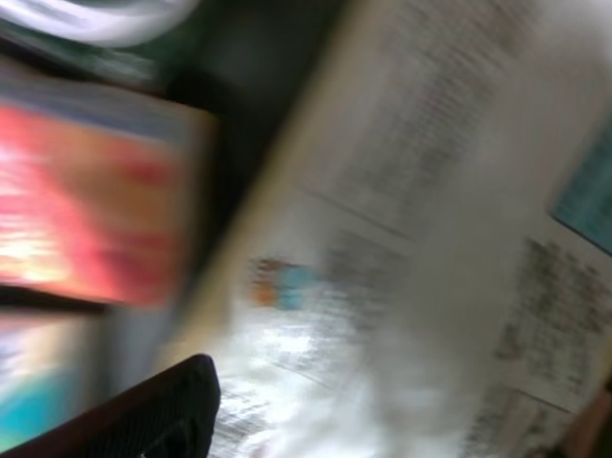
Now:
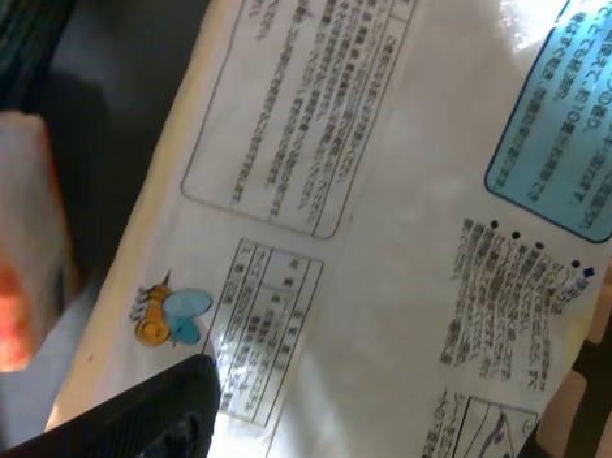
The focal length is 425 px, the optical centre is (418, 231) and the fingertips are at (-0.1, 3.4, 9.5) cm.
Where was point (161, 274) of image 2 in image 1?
[272, 250]
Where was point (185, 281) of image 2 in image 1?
[289, 258]
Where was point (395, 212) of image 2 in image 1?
[468, 225]
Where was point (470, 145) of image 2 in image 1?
[538, 177]
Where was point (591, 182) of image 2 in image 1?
out of view
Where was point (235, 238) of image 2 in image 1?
[335, 231]
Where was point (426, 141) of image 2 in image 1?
[502, 170]
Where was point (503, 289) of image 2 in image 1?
[554, 304]
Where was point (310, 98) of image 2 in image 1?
[414, 121]
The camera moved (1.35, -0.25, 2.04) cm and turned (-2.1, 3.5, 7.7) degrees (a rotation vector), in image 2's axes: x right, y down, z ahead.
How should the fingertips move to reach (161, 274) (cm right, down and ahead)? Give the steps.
In image 1: (272, 250)
Lens distortion: small
With the camera's turn undone = (272, 250) rotated by (2.1, -3.5, -7.7) degrees = (246, 256)
Shift in x = 246 - 161 = 85 px
Pixels from centre = 246 - 418 = -172 px
Depth = (focal length * move right - pixels from centre * move ahead) / shift = (425 * 1.35 - (-172) * 2.04) / 85 = (573.75 - (-350.88)) / 85 = 924.63 / 85 = 10.9 cm
Right of the camera = (x - centre x) * depth / focal length = (161 - 418) * 10.9 / 425 = -6.6 cm
Down from the camera = (y - centre y) * depth / focal length = (274 - 231) * 10.9 / 425 = 1.1 cm
Offset = (right, down, depth) - fingertips = (-6.6, 1.1, 10.9) - (-0.1, 3.4, 9.5) = (-6.5, -2.3, 1.4) cm
Between the fingers? no
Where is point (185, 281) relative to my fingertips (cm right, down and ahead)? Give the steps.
In image 1: (289, 258)
Lens distortion: small
With the camera's turn undone = (289, 258) rotated by (2.1, -3.5, -7.7) degrees = (264, 262)
Shift in x = 264 - 185 = 79 px
Pixels from centre = 264 - 418 = -154 px
Depth = (focal length * move right - pixels from centre * move ahead) / shift = (425 * 1.35 - (-154) * 2.04) / 79 = (573.75 - (-314.16)) / 79 = 887.91 / 79 = 11.2 cm
Right of the camera = (x - centre x) * depth / focal length = (185 - 418) * 11.2 / 425 = -6.1 cm
Down from the camera = (y - centre y) * depth / focal length = (281 - 231) * 11.2 / 425 = 1.3 cm
Offset = (right, down, depth) - fingertips = (-6.1, 1.3, 11.2) - (-0.1, 3.4, 9.5) = (-6.0, -2.1, 1.7) cm
Between the fingers? no
